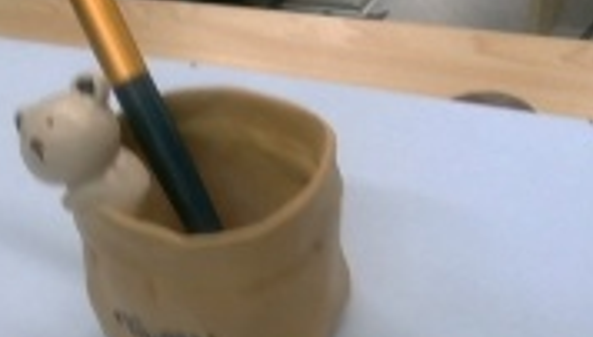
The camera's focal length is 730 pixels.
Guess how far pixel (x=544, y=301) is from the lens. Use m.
0.248m.
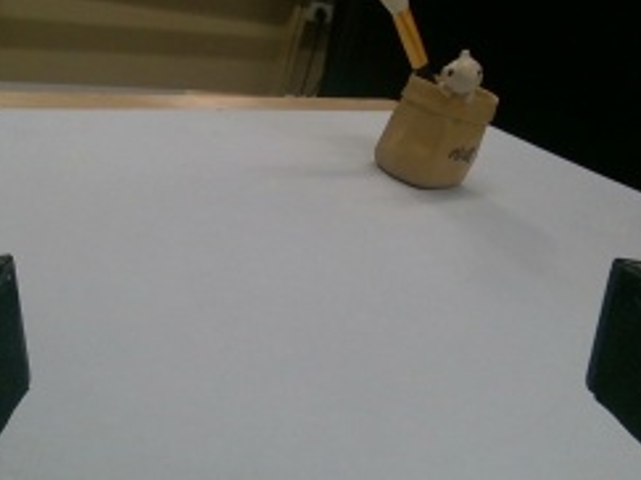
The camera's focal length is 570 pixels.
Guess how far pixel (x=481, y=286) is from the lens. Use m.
0.355m.
